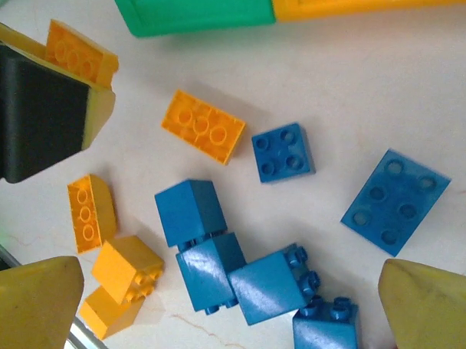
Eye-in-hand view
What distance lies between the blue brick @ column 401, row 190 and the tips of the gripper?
110 mm
